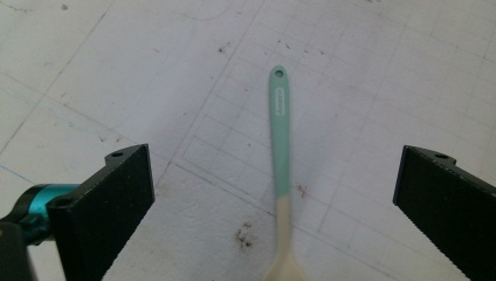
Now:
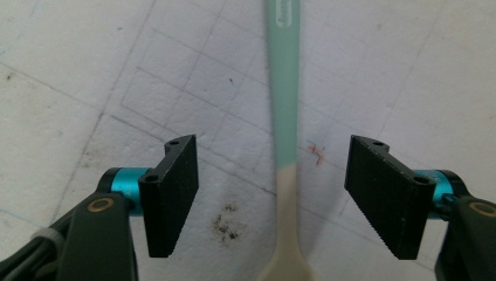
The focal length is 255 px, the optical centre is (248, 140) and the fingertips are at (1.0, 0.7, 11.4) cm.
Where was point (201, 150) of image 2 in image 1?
[229, 186]
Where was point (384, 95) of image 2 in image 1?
[342, 154]
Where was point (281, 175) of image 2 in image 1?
[279, 203]
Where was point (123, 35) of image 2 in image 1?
[186, 117]
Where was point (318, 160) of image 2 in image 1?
[303, 195]
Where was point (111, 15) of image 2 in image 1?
[181, 106]
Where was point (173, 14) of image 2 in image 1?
[216, 106]
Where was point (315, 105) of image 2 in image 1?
[300, 160]
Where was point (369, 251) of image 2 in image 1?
[339, 257]
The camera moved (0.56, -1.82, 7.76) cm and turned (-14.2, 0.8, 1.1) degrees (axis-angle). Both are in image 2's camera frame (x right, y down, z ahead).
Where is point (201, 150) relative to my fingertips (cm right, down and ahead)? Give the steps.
Same point in image 1: (229, 186)
Lens distortion: small
Corrected for the turn = (229, 186) rotated by (14.2, -0.8, -1.1) degrees = (226, 123)
Shift in y = 123 - 150 = -27 px
Pixels from centre = 123 - 140 = -17 px
Depth = (focal length * move down - pixels from centre * move ahead) / shift = (255 * (-1.82) - (-17) * 7.76) / (-27) = (-464.1 - (-131.92)) / (-27) = -332.18 / (-27) = 12.3 cm
Right of the camera = (x - centre x) * depth / focal length = (201 - 248) * 12.3 / 255 = -2.3 cm
Down from the camera = (y - centre y) * depth / focal length = (150 - 140) * 12.3 / 255 = 0.5 cm
Offset = (right, down, depth) - fingertips = (-2.3, 0.5, 12.3) - (1.0, 0.7, 11.4) = (-3.3, -0.2, 0.9) cm
Between the fingers? maybe
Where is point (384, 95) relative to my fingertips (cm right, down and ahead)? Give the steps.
Same point in image 1: (342, 154)
Lens distortion: small
Corrected for the turn = (342, 154) rotated by (14.2, -0.8, -1.1) degrees = (339, 88)
Shift in x = 339 - 384 = -45 px
Pixels from centre = 339 - 248 = 91 px
Depth = (focal length * move right - pixels from centre * move ahead) / shift = (255 * 0.56 - 91 * 7.76) / (-45) = (142.8 - 706.16) / (-45) = -563.36 / (-45) = 12.5 cm
Right of the camera = (x - centre x) * depth / focal length = (384 - 248) * 12.5 / 255 = 6.7 cm
Down from the camera = (y - centre y) * depth / focal length = (95 - 140) * 12.5 / 255 = -2.2 cm
Offset = (right, down, depth) - fingertips = (6.7, -2.2, 12.5) - (1.0, 0.7, 11.4) = (5.7, -2.9, 1.1) cm
Between the fingers? no
